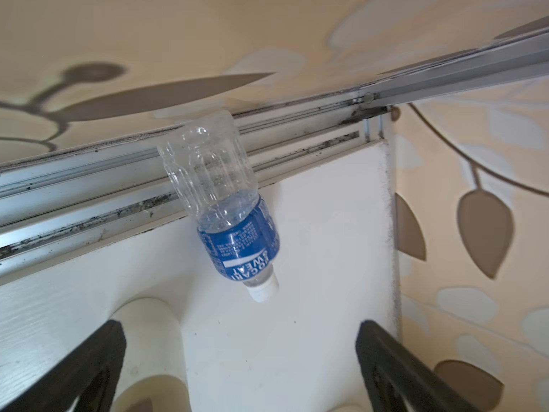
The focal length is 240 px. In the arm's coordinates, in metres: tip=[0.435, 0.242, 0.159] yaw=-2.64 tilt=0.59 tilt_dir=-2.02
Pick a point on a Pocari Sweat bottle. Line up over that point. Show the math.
Pocari Sweat bottle: at (240, 243)
Spot straight below the gripper: (164, 239)
Error right in the picture ≈ 0.045 m
Error up in the picture ≈ 0.006 m
Picture right, in the arm's axes = (cos(yaw), sin(yaw)) = (cos(-2.64), sin(-2.64)) = (-0.877, -0.481)
Picture up, in the arm's axes = (-sin(yaw), cos(yaw)) = (0.481, -0.877)
Move = error right · picture right + error up · picture up = 0.045 · (-0.877, -0.481) + 0.006 · (0.481, -0.877) = (-0.037, -0.027) m
Goal = tip + move = (0.435, 0.242) + (-0.037, -0.027) = (0.398, 0.215) m
Length of the move = √((-0.037)² + (-0.027)²) = 0.046 m
Lined up to begin with (within 0.02 m)? 0.046 ≥ 0.02, so no
